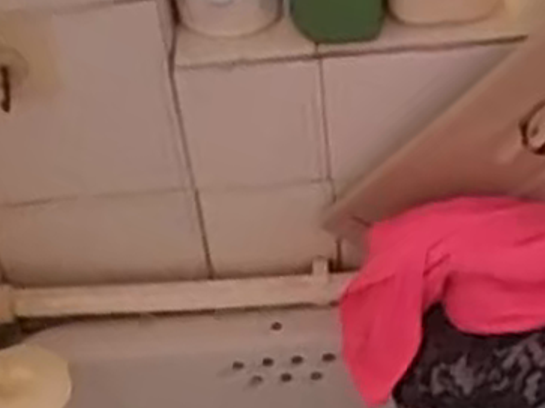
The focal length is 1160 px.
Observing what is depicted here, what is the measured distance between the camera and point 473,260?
734mm

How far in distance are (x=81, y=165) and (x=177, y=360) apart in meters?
0.157

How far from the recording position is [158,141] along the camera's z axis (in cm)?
75.8

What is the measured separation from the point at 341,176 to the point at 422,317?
0.109 metres

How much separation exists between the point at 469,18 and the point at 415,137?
0.270 ft

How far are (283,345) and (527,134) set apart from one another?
0.232m

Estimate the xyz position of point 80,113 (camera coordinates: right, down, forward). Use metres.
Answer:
(-0.121, -0.057, 0.737)

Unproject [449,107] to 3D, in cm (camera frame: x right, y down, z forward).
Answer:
(11.0, -6.0, 72.3)

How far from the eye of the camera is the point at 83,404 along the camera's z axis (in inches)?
32.80

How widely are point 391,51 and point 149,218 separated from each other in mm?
209

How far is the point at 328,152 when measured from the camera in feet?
2.506

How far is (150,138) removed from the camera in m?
0.755

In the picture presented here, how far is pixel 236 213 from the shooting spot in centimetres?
80.0

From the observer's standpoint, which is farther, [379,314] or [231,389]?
[231,389]

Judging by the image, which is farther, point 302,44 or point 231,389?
point 231,389

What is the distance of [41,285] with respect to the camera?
83.6cm

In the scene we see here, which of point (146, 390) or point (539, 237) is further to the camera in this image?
point (146, 390)

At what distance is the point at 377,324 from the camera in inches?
29.74

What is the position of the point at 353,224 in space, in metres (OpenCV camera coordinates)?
(0.056, 0.014, 0.798)

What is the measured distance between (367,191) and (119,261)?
0.188m

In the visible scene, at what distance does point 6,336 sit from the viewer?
854mm
